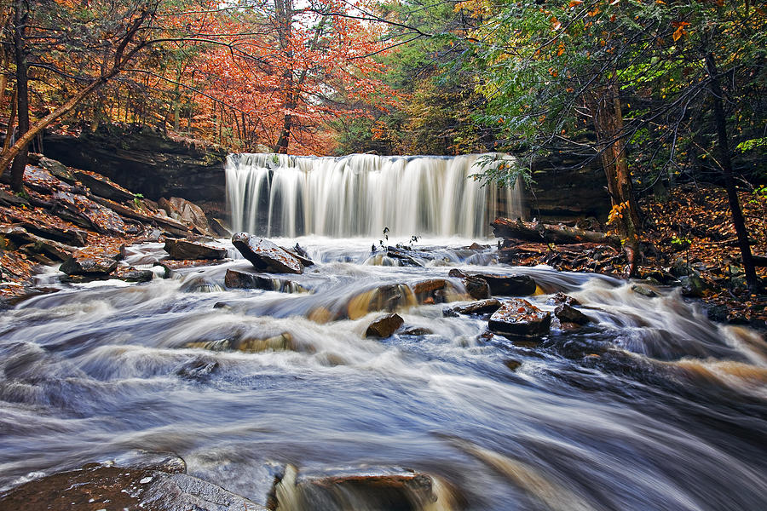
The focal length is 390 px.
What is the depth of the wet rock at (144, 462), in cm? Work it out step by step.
Edges: (111, 460), (186, 467)
True size ≈ 35.0 cm
Size in the image = √((186 − 111)² + (467 − 460)²) = 75 px
Distance from the camera = focal length × true size ÷ size in the image = 390 × 35.0 ÷ 75 = 182.0 cm
